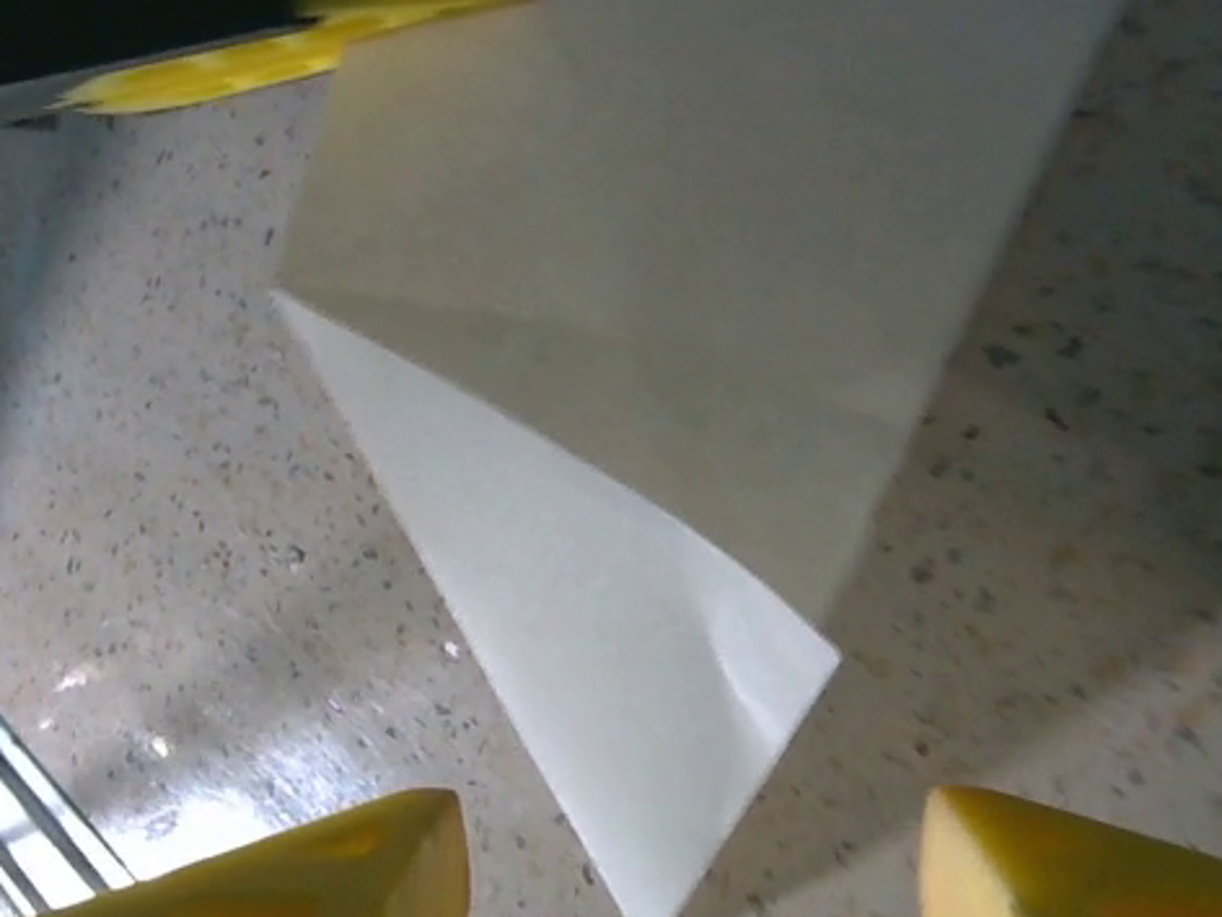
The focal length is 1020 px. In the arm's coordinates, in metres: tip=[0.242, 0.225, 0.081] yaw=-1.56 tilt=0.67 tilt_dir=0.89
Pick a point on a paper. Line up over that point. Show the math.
Paper: pixel (814, 102)
Where the gripper would land: (938, 669)
Offset right in the image: about -0.017 m
Offset up in the image: about 0.086 m
Image right, in the arm's axes = (cos(yaw), sin(yaw)) = (cos(-1.56), sin(-1.56)) = (0.011, -1.000)
Image up, in the arm's axes = (-sin(yaw), cos(yaw)) = (1.000, 0.011)
Move = offset right * image right + offset up * image up = -0.017 * (0.011, -1.000) + 0.086 * (1.000, 0.011) = (0.086, 0.018) m
Target = tip + move = (0.242, 0.225) + (0.086, 0.018) = (0.328, 0.243) m
Distance to move = sqrt(0.086^2 + 0.018^2) = 0.088 m
Lined up before moving (within 0.02 m)? 0.088 >= 0.02, so no
